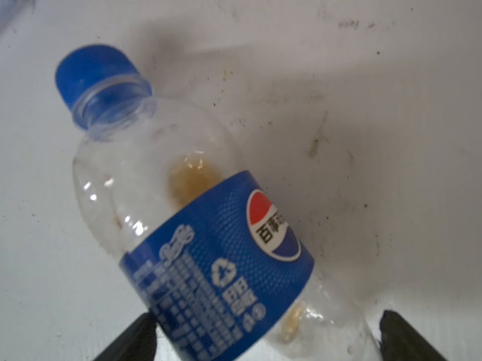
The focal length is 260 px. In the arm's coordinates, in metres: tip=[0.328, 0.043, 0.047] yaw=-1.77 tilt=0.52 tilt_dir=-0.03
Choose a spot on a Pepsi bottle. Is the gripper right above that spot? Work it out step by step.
Pepsi bottle: pixel (208, 250)
Going straight down, the gripper lands at: (274, 288)
Error right in the image ≈ -0.015 m
Error up in the image ≈ 0.031 m
Image right, in the arm's axes = (cos(yaw), sin(yaw)) = (cos(-1.77), sin(-1.77)) = (-0.198, -0.980)
Image up, in the arm's axes = (-sin(yaw), cos(yaw)) = (0.980, -0.198)
Move = error right × image right + error up × image up = -0.015 × (-0.198, -0.980) + 0.031 × (0.980, -0.198) = (0.033, 0.009) m
Goal = tip + move = (0.328, 0.043) + (0.033, 0.009) = (0.361, 0.052) m
Length of the move = √(0.033² + 0.009²) = 0.034 m
Lined up (within 0.02 m)? 0.034 ≥ 0.02, so no
